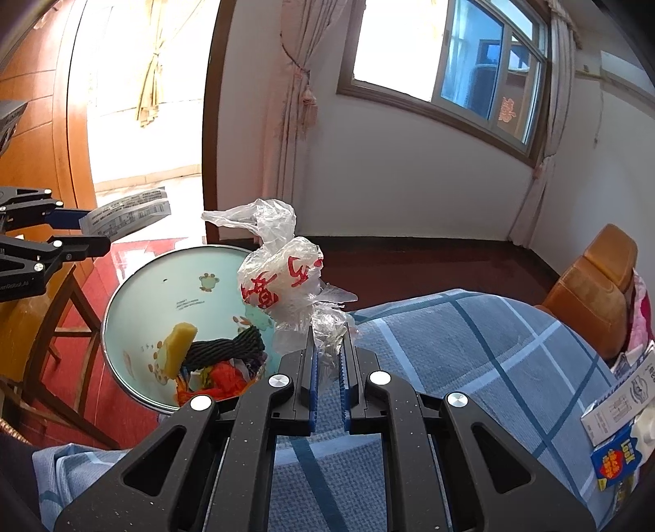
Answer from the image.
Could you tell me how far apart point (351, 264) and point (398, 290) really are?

301 mm

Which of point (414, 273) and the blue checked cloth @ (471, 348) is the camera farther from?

point (414, 273)

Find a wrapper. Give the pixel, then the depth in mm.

(127, 213), 150 mm

